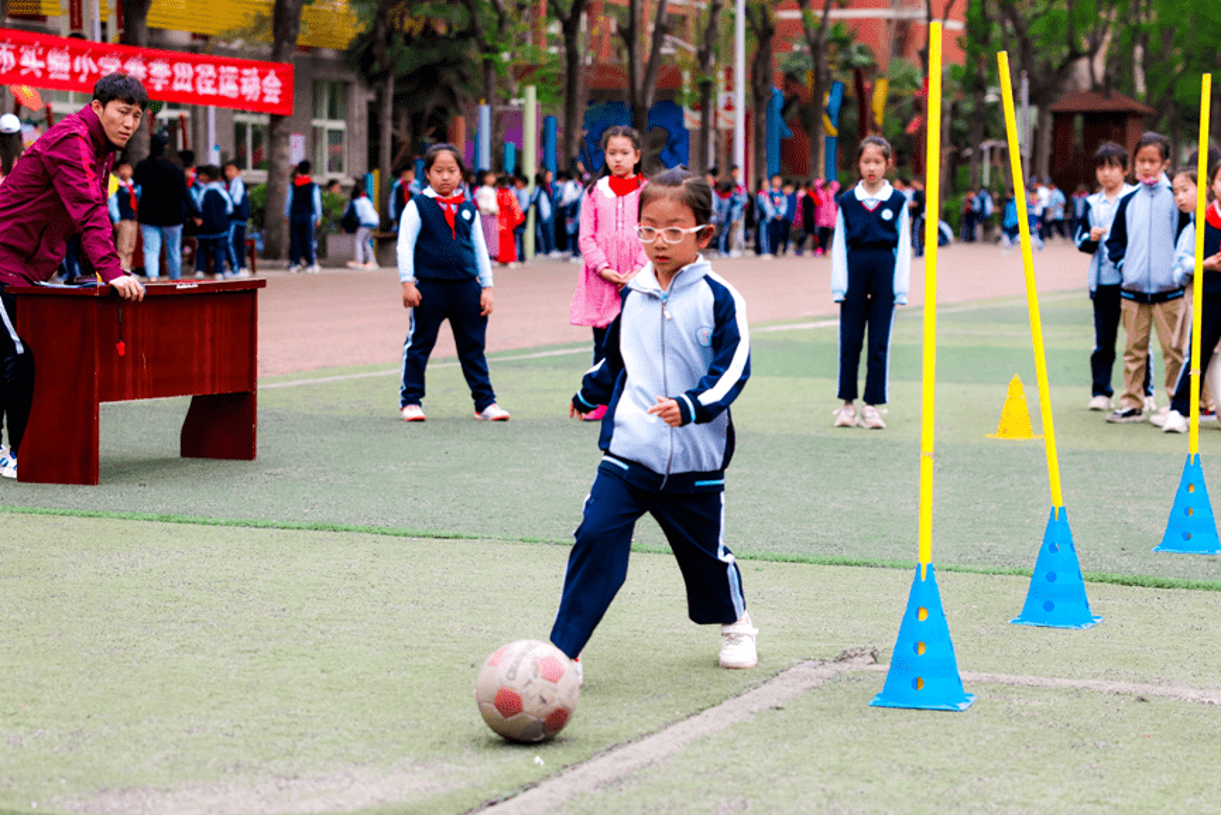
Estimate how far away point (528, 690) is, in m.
4.363
